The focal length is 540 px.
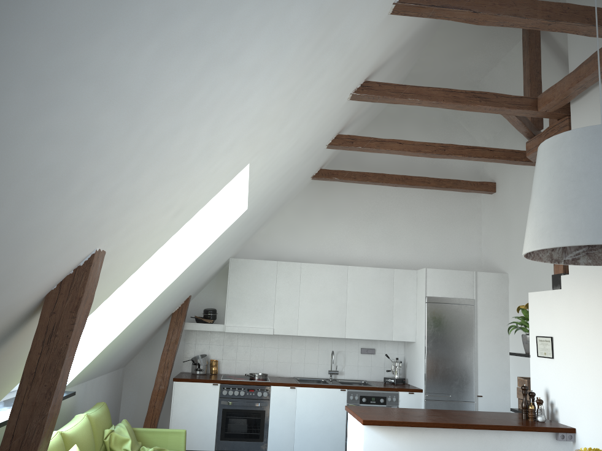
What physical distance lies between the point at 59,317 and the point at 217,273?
15.8 ft

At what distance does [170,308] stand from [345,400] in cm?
229

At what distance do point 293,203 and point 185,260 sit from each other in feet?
9.63

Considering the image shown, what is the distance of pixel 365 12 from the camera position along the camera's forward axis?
2.88m

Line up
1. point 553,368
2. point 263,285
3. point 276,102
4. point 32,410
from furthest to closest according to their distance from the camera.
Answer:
1. point 263,285
2. point 553,368
3. point 276,102
4. point 32,410

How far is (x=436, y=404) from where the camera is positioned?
6.43 meters

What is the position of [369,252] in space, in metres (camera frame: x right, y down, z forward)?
(0.94, 0.37, 7.46)

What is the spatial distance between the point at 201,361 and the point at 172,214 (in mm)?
4231

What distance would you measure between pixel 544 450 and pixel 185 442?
3.00 meters

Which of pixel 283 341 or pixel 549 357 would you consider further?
pixel 283 341

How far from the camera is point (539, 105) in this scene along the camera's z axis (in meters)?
4.63

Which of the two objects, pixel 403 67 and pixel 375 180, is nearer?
pixel 403 67

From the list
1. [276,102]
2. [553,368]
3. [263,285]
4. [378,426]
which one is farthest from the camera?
[263,285]

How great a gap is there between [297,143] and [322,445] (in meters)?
3.72

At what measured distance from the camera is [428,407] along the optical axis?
6411 millimetres

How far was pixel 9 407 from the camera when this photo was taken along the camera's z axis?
3568 mm

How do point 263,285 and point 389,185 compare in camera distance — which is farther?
point 389,185

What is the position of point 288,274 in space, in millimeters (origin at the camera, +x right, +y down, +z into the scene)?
(-162, 612, 6830)

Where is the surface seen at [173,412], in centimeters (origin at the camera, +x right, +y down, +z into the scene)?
(-143, 211, 614)

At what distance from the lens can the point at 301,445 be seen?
6.22 m

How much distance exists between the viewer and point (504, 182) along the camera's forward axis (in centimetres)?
710

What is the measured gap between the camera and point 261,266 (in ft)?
22.3

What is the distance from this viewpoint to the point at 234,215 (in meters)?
4.85
